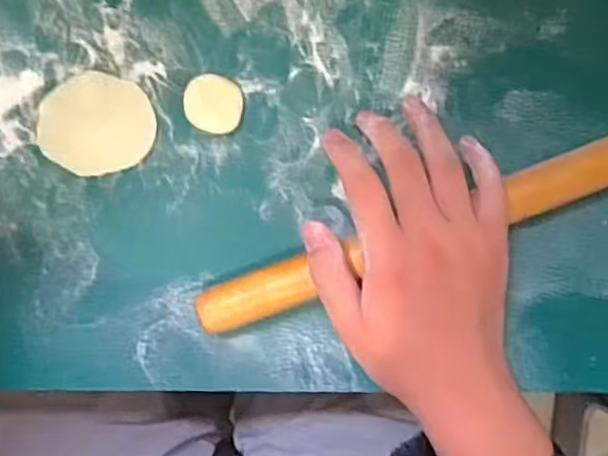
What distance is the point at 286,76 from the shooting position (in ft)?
1.302

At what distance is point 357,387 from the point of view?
390 mm

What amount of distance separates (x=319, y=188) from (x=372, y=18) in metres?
0.109

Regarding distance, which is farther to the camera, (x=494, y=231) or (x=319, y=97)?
(x=319, y=97)

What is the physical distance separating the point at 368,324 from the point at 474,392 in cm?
6.8

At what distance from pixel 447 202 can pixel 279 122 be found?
11.6cm

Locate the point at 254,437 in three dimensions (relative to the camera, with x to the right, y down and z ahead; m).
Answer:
(-0.044, 0.184, 0.554)

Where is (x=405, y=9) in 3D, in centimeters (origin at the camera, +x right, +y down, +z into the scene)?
(6.2, -13.3, 39.7)

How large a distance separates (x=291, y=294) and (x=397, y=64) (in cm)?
15.5

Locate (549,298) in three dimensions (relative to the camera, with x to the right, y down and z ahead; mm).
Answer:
(152, 44, 392)

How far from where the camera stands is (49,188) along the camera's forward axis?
39.4cm

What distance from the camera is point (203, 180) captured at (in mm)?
395

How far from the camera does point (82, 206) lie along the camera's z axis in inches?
15.53

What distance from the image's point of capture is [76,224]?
39.4 centimetres

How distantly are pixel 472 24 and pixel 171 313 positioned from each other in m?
0.256

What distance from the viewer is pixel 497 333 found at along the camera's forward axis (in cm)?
36.4

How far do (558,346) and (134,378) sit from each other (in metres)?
0.262

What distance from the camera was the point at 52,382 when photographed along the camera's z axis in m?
0.390

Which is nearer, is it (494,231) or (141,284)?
(494,231)

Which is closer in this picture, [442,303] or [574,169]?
[442,303]

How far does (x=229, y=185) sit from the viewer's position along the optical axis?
39.6 centimetres
